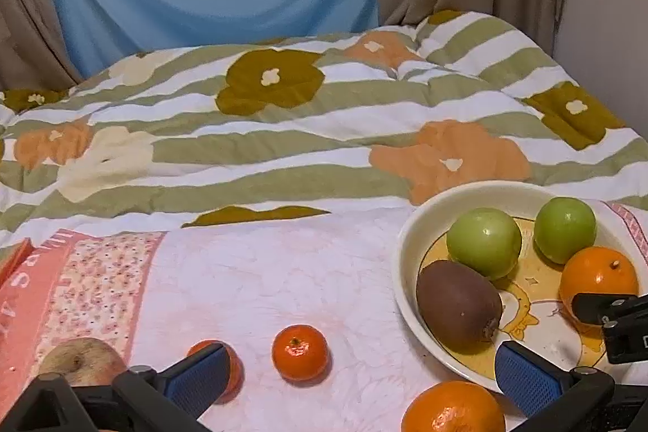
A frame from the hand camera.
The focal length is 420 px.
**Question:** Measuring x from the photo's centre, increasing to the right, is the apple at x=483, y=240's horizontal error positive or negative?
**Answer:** positive

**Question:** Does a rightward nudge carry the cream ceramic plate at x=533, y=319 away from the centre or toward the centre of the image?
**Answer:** away from the centre

